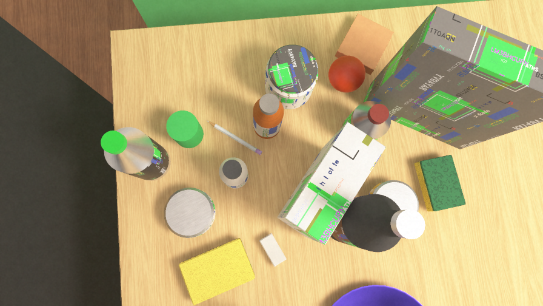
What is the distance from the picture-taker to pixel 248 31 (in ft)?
2.436

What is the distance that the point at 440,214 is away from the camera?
0.698 meters

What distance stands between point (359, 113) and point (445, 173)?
0.671 feet

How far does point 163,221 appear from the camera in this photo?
0.677 m

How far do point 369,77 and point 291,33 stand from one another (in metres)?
0.175

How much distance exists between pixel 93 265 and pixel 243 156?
0.527 m

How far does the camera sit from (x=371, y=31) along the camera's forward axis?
725 millimetres

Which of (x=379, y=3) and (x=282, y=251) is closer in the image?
(x=282, y=251)

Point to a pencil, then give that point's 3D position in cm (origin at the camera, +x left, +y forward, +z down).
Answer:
(236, 138), at (6.5, 69.9, -2.7)

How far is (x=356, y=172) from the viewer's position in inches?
19.75

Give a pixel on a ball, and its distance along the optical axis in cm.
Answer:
(346, 74), 66.8 cm

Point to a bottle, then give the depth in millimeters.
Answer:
(377, 224), 451 millimeters

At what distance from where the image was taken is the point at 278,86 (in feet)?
2.050

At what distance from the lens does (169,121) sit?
0.640 metres

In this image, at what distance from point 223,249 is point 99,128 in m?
0.622

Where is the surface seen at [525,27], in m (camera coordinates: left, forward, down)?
(-0.511, 0.766, -0.253)

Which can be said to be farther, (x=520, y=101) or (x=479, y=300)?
(x=479, y=300)

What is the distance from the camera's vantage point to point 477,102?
534 mm

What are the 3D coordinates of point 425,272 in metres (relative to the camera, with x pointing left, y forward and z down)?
(-0.274, 0.679, 0.213)

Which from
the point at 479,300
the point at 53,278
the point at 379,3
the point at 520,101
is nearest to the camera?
the point at 520,101
